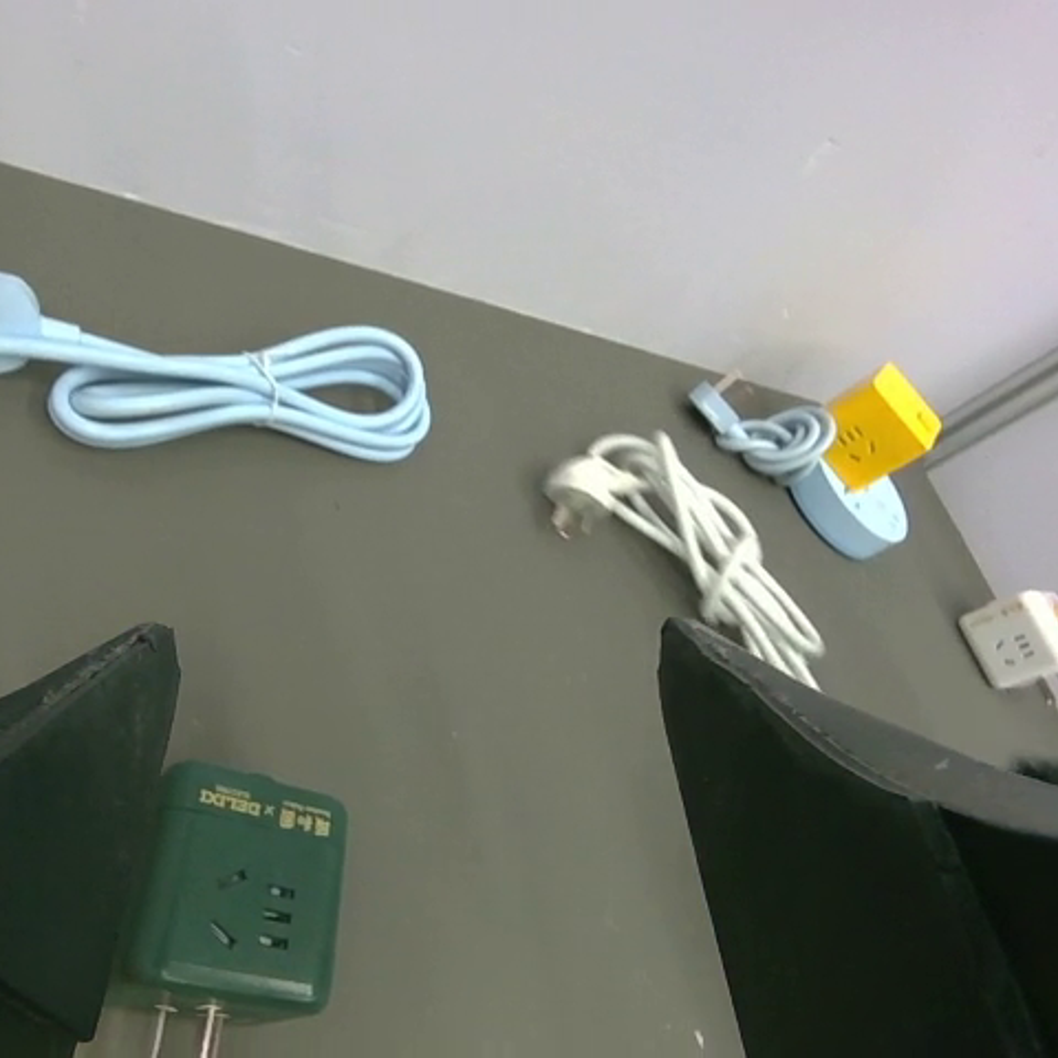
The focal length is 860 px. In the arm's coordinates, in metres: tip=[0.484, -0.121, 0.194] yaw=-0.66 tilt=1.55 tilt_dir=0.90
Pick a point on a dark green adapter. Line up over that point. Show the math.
Dark green adapter: pixel (236, 913)
Where the gripper would land: (195, 834)
Offset right in the image ≈ 0.015 m
Offset up in the image ≈ -0.018 m
Image right, in the arm's axes = (cos(yaw), sin(yaw)) = (cos(-0.66), sin(-0.66)) = (0.790, -0.613)
Image up, in the arm's axes = (-sin(yaw), cos(yaw)) = (0.613, 0.790)
Move = offset right · image right + offset up · image up = 0.015 · (0.790, -0.613) + (-0.018) · (0.613, 0.790) = (0.001, -0.023) m
Goal = tip + move = (0.484, -0.121) + (0.001, -0.023) = (0.485, -0.144) m
Distance to move = √(0.001² + (-0.023)²) = 0.023 m
Already lined up (within 0.02 m)? 0.023 ≥ 0.02, so no
